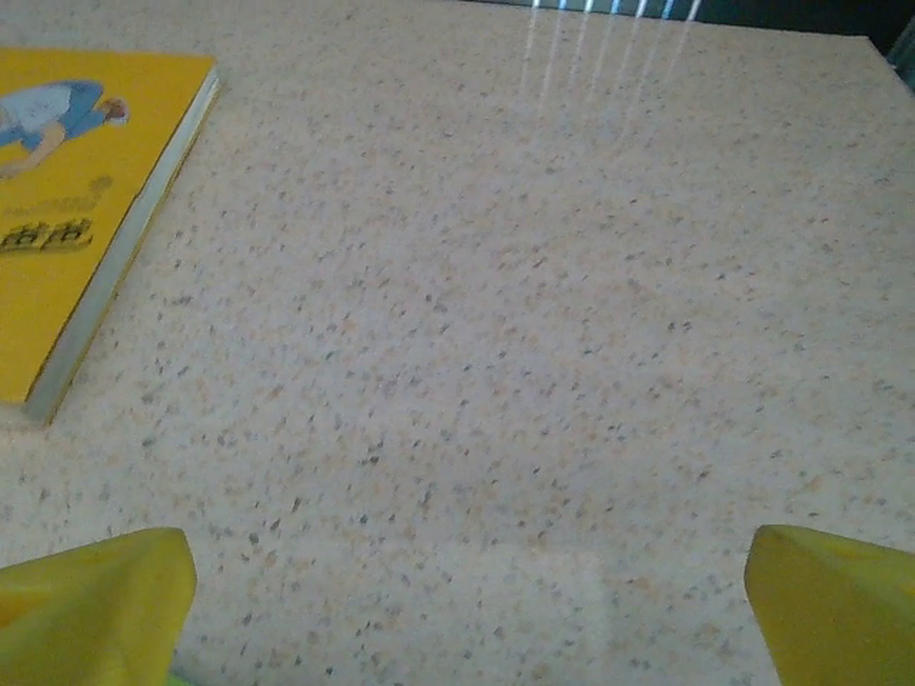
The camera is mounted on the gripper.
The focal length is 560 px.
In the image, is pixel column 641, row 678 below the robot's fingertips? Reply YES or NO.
YES.

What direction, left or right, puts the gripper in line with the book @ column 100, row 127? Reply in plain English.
The book @ column 100, row 127 lies to the gripper's left.

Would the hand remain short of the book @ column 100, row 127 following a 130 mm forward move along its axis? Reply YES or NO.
YES

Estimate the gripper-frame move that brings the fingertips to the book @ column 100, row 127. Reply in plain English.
Shift 167 mm left, 51 mm up and 204 mm forward.

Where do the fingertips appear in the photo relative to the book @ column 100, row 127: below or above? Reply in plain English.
In the photo, the fingertips are below the book @ column 100, row 127.

